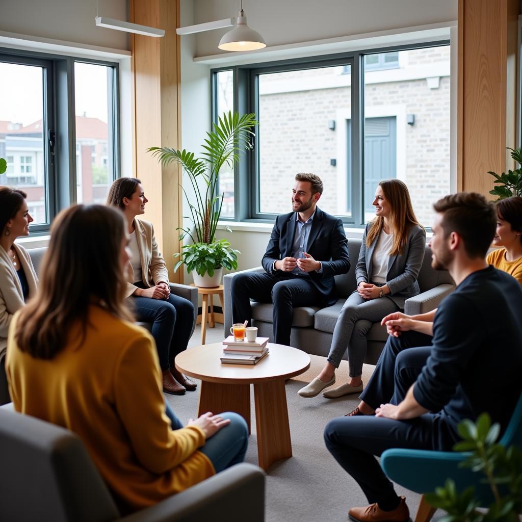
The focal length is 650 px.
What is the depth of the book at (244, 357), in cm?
306.4
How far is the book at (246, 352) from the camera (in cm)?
314.3
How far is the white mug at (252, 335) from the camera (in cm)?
320.3
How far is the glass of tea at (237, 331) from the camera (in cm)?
324.4
